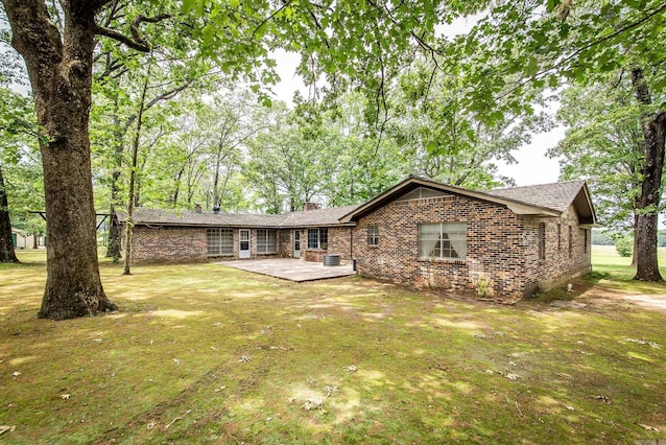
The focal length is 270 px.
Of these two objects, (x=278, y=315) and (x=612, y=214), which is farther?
(x=612, y=214)

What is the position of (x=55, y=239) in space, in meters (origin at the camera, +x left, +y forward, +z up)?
(5.72, 5.59, -0.36)

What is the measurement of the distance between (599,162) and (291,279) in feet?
58.6

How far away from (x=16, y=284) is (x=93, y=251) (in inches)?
271

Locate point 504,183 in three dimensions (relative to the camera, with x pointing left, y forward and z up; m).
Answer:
(-13.46, 21.24, 3.06)

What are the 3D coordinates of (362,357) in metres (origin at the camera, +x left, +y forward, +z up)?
(-0.46, 4.20, -2.10)

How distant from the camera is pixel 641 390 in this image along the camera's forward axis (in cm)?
341

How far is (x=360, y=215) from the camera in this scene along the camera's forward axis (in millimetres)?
12282

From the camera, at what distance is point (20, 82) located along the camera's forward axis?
12.1 m

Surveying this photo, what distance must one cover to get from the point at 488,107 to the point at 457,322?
4.50m

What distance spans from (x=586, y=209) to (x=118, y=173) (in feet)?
86.5

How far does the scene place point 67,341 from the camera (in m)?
4.65

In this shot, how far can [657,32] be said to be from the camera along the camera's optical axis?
9.46 ft

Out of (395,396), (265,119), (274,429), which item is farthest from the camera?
(265,119)

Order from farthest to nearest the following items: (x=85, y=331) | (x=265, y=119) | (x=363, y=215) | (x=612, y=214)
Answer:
(x=265, y=119), (x=612, y=214), (x=363, y=215), (x=85, y=331)

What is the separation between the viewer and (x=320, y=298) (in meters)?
8.22

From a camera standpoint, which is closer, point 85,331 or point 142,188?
point 85,331

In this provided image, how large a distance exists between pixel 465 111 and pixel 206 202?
36804 millimetres

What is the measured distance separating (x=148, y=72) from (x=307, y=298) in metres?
9.89

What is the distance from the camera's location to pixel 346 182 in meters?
26.6

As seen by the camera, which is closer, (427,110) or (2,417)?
(2,417)

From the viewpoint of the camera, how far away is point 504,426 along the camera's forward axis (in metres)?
2.70

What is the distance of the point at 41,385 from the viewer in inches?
129
